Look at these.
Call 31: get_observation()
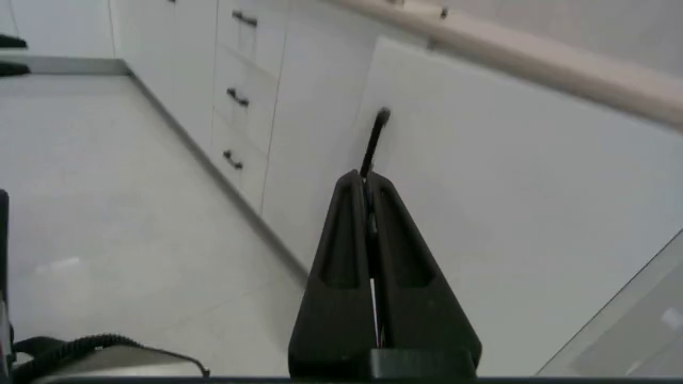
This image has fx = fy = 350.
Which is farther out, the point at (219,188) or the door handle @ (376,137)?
The point at (219,188).

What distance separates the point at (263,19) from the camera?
About 87.7 cm.

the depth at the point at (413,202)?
About 62.7 cm.

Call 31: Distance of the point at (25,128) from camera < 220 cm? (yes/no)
Yes.

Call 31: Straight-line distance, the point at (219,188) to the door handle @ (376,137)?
About 79.2 cm.

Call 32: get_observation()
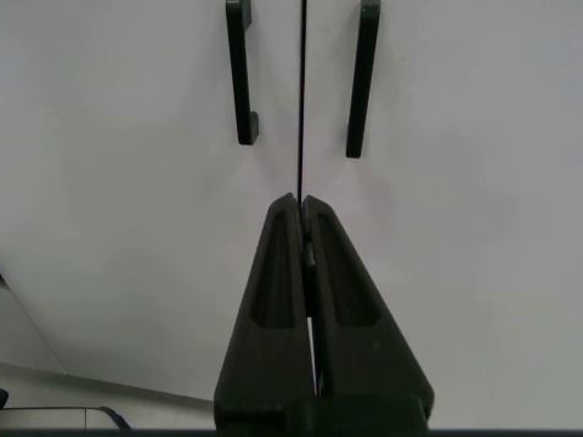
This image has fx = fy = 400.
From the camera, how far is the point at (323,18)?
About 24.8 cm.

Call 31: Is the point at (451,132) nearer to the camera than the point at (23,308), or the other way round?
The point at (451,132).

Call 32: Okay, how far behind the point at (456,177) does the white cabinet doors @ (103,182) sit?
About 4.9 cm.

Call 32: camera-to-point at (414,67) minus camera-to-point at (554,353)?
About -17.1 cm.

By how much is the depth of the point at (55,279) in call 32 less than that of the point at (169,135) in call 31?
103.5 cm.

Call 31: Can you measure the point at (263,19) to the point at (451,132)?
About 60.8 cm.

